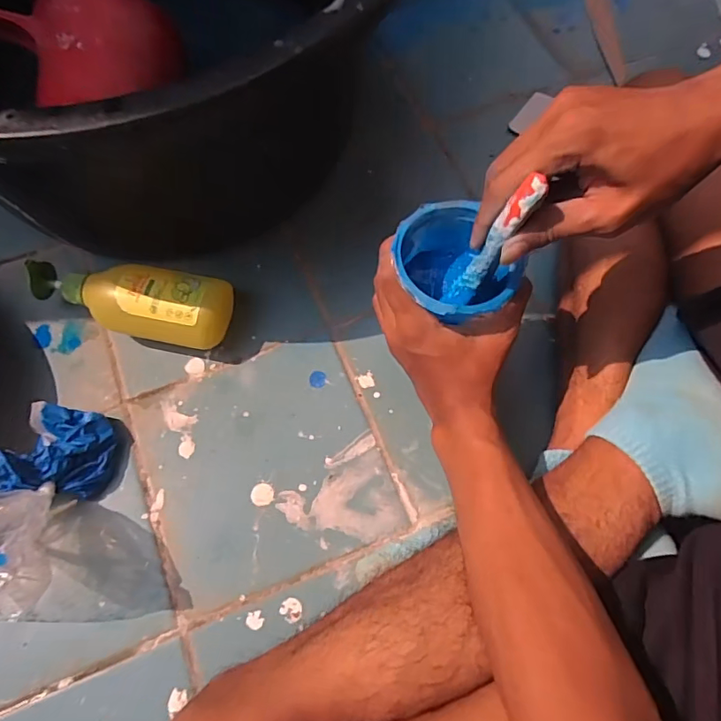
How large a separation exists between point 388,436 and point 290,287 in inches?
7.16

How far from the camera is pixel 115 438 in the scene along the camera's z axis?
0.443m

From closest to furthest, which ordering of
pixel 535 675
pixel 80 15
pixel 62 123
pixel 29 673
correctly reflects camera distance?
pixel 535 675 → pixel 62 123 → pixel 29 673 → pixel 80 15

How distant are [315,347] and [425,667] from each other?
288 mm

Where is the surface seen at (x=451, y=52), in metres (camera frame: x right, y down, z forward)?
(0.115, -0.387, 0.635)

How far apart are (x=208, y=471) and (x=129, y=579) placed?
10.2cm

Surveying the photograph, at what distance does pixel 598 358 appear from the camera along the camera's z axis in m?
0.424

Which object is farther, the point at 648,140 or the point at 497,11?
the point at 497,11

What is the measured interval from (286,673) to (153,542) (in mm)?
192

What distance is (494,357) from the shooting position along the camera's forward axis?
0.354 m

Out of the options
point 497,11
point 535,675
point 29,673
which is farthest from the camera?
point 497,11

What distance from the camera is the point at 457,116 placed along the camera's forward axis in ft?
1.978

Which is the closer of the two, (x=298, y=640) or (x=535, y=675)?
(x=535, y=675)

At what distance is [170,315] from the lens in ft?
1.458

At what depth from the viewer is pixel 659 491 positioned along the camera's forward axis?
340 millimetres

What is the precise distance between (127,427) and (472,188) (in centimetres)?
44.0

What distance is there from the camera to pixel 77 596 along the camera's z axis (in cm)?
40.5

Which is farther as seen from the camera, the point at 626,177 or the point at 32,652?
the point at 32,652

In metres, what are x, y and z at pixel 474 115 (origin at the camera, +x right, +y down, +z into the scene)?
(0.136, -0.294, 0.606)

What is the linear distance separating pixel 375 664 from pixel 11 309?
479 millimetres

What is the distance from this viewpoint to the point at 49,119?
0.980 ft

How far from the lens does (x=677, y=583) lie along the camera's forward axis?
1.060ft

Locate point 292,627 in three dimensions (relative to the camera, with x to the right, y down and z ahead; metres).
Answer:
(-0.054, 0.210, 0.396)
